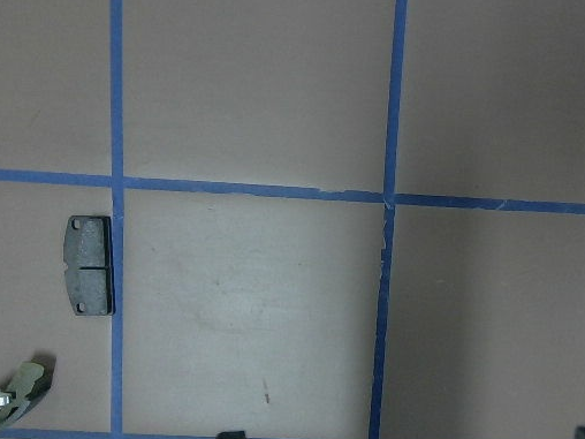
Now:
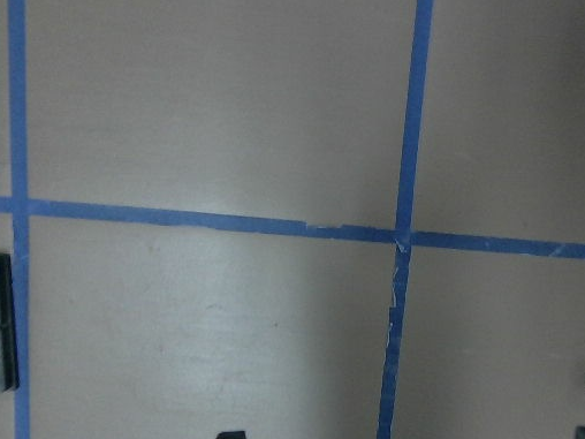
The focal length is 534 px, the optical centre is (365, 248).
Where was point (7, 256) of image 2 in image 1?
[108, 217]
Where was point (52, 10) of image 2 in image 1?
[141, 45]
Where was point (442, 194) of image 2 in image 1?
[416, 165]
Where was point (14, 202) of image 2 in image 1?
[113, 179]
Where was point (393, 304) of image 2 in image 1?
[384, 247]
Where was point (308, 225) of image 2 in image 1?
[320, 191]
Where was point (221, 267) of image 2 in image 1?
[259, 223]
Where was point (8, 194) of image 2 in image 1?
[109, 173]
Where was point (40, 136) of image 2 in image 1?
[133, 132]
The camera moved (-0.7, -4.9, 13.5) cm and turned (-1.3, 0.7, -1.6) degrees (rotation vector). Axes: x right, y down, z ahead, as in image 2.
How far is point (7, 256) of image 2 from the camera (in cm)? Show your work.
Match in image 1: (108, 217)
Lens distortion: small
Corrected for the turn = (108, 217) rotated by (1.3, -0.7, 1.6) degrees = (101, 197)
Shift in x = 101 - 7 = 94 px
Pixels from centre = 101 - 365 = -264 px
Depth = (focal length * move right - pixels from centre * move ahead) / shift = (534 * (-0.7) - (-264) * 13.5) / 94 = (-373.8 - (-3564)) / 94 = 3190.2 / 94 = 33.9 cm
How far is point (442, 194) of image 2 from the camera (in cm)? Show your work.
Match in image 1: (416, 165)
Lens distortion: small
Corrected for the turn = (416, 165) rotated by (1.3, -0.7, 1.6) degrees = (412, 154)
Shift in y = 154 - 194 = -40 px
Pixels from centre = 154 - 248 = -94 px
Depth = (focal length * move down - pixels from centre * move ahead) / shift = (534 * (-4.9) - (-94) * 13.5) / (-40) = (-2616.6 - (-1269)) / (-40) = -1347.6 / (-40) = 33.7 cm
